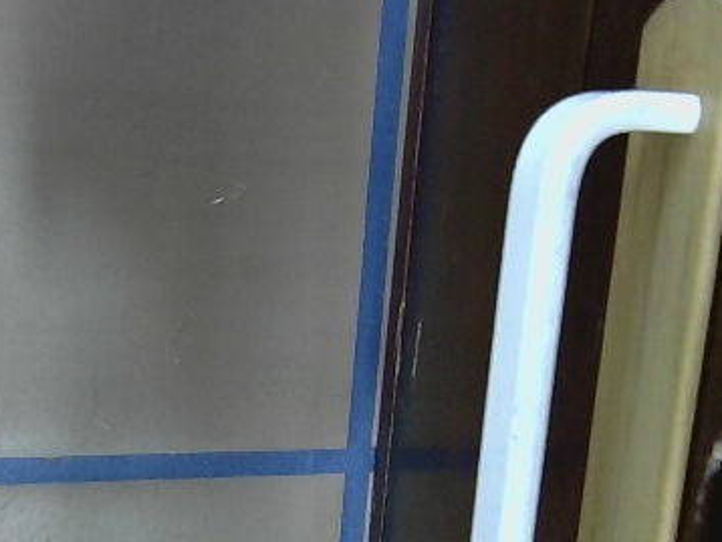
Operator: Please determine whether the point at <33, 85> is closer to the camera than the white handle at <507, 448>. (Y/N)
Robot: N
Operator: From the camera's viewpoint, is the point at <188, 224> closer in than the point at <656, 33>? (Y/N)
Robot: N
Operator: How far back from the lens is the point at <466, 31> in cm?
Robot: The camera is 29.8 cm from the point at <466, 31>.
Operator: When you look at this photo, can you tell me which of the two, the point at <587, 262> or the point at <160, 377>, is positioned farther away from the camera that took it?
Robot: Looks like the point at <160, 377>.
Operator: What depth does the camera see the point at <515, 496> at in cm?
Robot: The camera is 18.5 cm from the point at <515, 496>.
